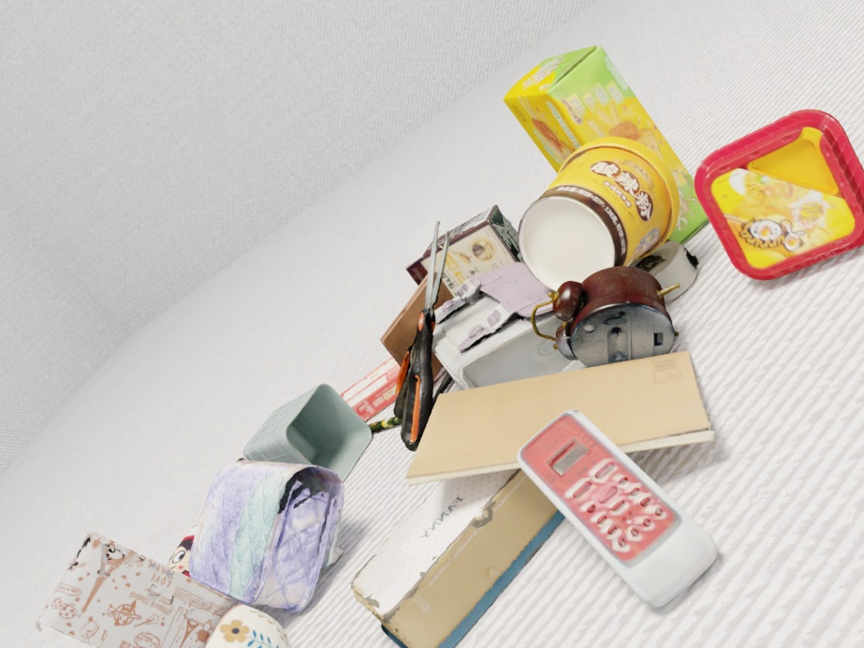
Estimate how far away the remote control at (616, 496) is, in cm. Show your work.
Edge pixels: (542, 427), (690, 585)
True span across the line of sight ≈ 13.5 cm
Span in pixels = sqrt((690 - 542)^2 + (585 - 427)^2) = 216 px
Focal length ≈ 860 px
Depth = focal length * true span / span in pixels = 860 * 13.5 / 216 = 53.8 cm
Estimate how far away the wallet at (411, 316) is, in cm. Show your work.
Edge pixels: (425, 276), (397, 363)
True span across the line of sight ≈ 10.2 cm
Span in pixels = sqrt((425 - 397)^2 + (363 - 276)^2) = 91 px
Depth = focal length * true span / span in pixels = 860 * 10.2 / 91 = 96.4 cm
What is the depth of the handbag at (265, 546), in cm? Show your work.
Edge pixels: (279, 462), (252, 605)
True span across the line of sight ≈ 14.1 cm
Span in pixels = sqrt((279 - 252)^2 + (605 - 462)^2) = 146 px
Depth = focal length * true span / span in pixels = 860 * 14.1 / 146 = 83.1 cm
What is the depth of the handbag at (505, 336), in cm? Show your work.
Edge pixels: (435, 340), (547, 300)
True span across the line of sight ≈ 11.8 cm
Span in pixels = sqrt((547 - 435)^2 + (340 - 300)^2) = 119 px
Depth = focal length * true span / span in pixels = 860 * 11.8 / 119 = 85.3 cm
